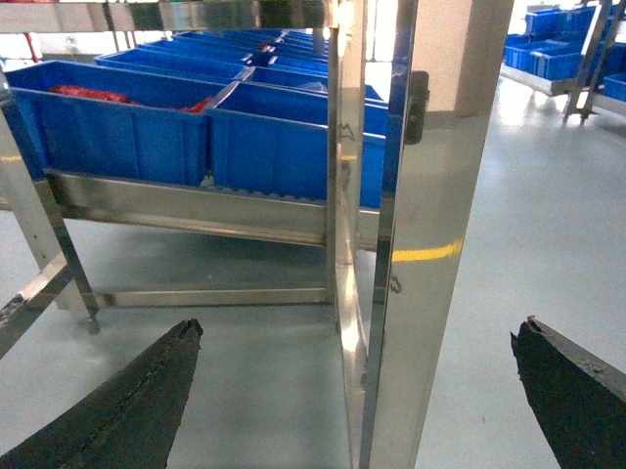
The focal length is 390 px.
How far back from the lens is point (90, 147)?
I'd estimate 83 cm.
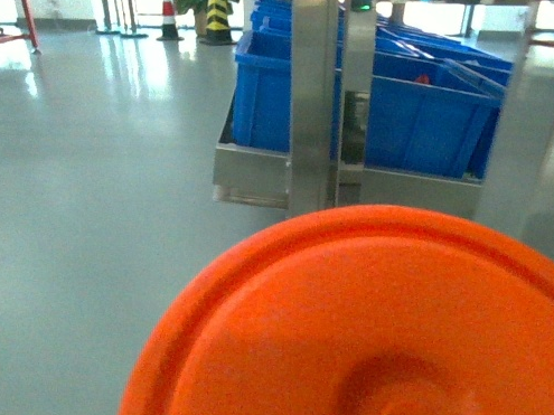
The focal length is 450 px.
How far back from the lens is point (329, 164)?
I'd estimate 76 cm.
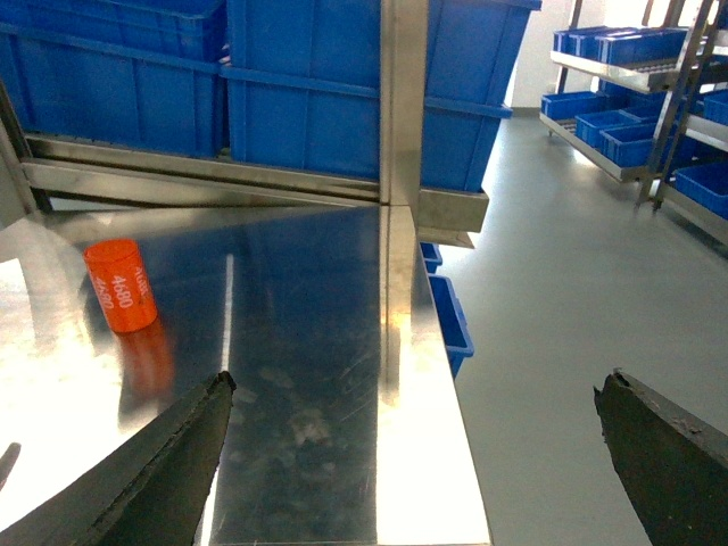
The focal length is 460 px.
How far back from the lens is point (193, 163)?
I'd estimate 76 cm.
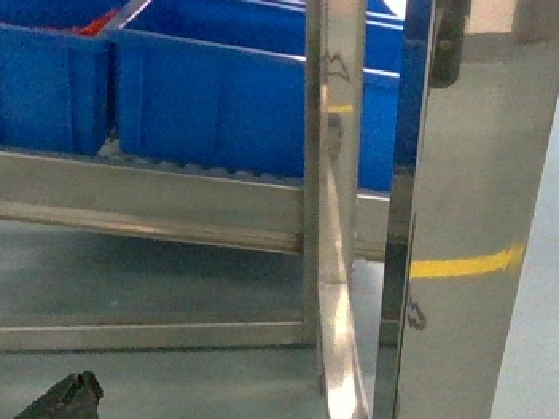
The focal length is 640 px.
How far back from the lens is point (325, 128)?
I'd estimate 74 cm.
